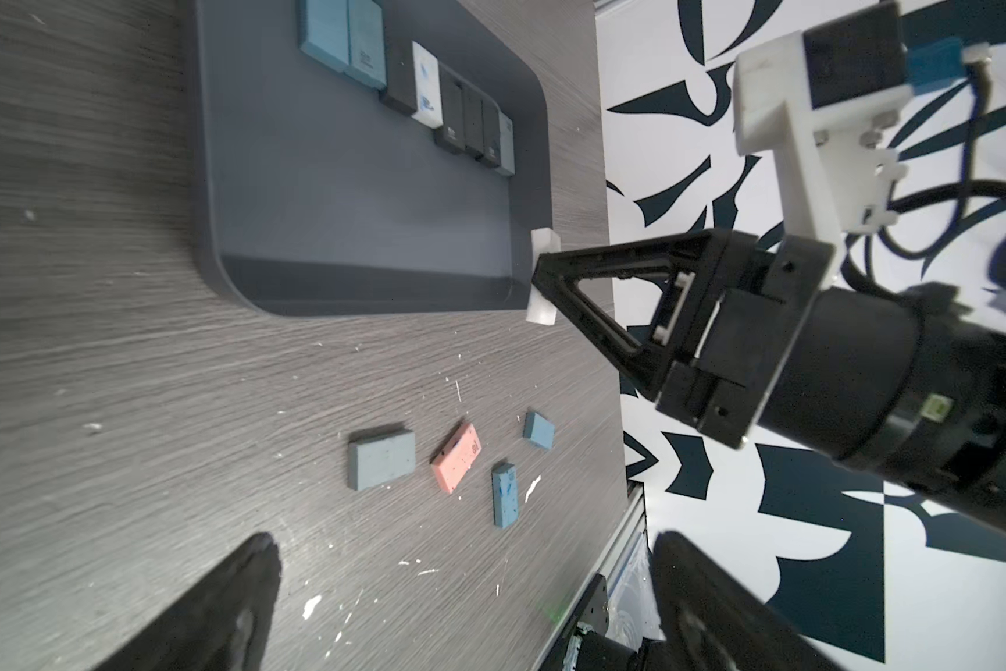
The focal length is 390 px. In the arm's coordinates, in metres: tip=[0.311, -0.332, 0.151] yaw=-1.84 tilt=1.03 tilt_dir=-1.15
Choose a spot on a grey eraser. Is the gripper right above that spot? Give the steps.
Grey eraser: pixel (384, 457)
Going straight down, the gripper lands at: (228, 476)
Gap right in the image ≈ 0.083 m
Gap up in the image ≈ -0.002 m
Image right, in the arm's axes = (cos(yaw), sin(yaw)) = (cos(-1.84), sin(-1.84)) = (-0.266, -0.964)
Image up, in the arm's axes = (-sin(yaw), cos(yaw)) = (0.964, -0.266)
Move = gap right × image right + gap up × image up = 0.083 × (-0.266, -0.964) + (-0.002) × (0.964, -0.266) = (-0.024, -0.079) m
Target = tip + move = (0.311, -0.332) + (-0.024, -0.079) = (0.287, -0.411) m
Length of the move = √((-0.024)² + (-0.079)²) = 0.083 m
Lined up (within 0.02 m)? 0.083 ≥ 0.02, so no
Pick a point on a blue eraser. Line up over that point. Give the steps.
Blue eraser: pixel (503, 476)
Going straight down, the gripper lands at: (228, 476)
Gap right in the image ≈ 0.218 m
Gap up in the image ≈ -0.036 m
Image right, in the arm's axes = (cos(yaw), sin(yaw)) = (cos(-1.84), sin(-1.84)) = (-0.266, -0.964)
Image up, in the arm's axes = (-sin(yaw), cos(yaw)) = (0.964, -0.266)
Move = gap right × image right + gap up × image up = 0.218 × (-0.266, -0.964) + (-0.036) × (0.964, -0.266) = (-0.093, -0.201) m
Target = tip + move = (0.311, -0.332) + (-0.093, -0.201) = (0.218, -0.533) m
Length of the move = √((-0.093)² + (-0.201)²) = 0.221 m
Lined up to begin with (within 0.02 m)? 0.221 ≥ 0.02, so no
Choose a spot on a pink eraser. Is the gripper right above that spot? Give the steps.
Pink eraser: pixel (453, 461)
Going straight down, the gripper lands at: (228, 476)
Gap right in the image ≈ 0.149 m
Gap up in the image ≈ -0.015 m (as if seen from straight overhead; perspective puts the point's pixel above the landing spot)
Image right, in the arm's axes = (cos(yaw), sin(yaw)) = (cos(-1.84), sin(-1.84)) = (-0.266, -0.964)
Image up, in the arm's axes = (-sin(yaw), cos(yaw)) = (0.964, -0.266)
Move = gap right × image right + gap up × image up = 0.149 × (-0.266, -0.964) + (-0.015) × (0.964, -0.266) = (-0.054, -0.140) m
Target = tip + move = (0.311, -0.332) + (-0.054, -0.140) = (0.257, -0.472) m
Length of the move = √((-0.054)² + (-0.140)²) = 0.150 m
Lined up (within 0.02 m)? 0.150 ≥ 0.02, so no
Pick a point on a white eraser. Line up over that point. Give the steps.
White eraser: pixel (426, 66)
Going straight down, the gripper lands at: (228, 476)
Gap right in the image ≈ 0.102 m
Gap up in the image ≈ 0.238 m
Image right, in the arm's axes = (cos(yaw), sin(yaw)) = (cos(-1.84), sin(-1.84)) = (-0.266, -0.964)
Image up, in the arm's axes = (-sin(yaw), cos(yaw)) = (0.964, -0.266)
Move = gap right × image right + gap up × image up = 0.102 × (-0.266, -0.964) + 0.238 × (0.964, -0.266) = (0.202, -0.162) m
Target = tip + move = (0.311, -0.332) + (0.202, -0.162) = (0.513, -0.494) m
Length of the move = √(0.202² + (-0.162)²) = 0.259 m
Lined up to begin with (within 0.02 m)? 0.259 ≥ 0.02, so no
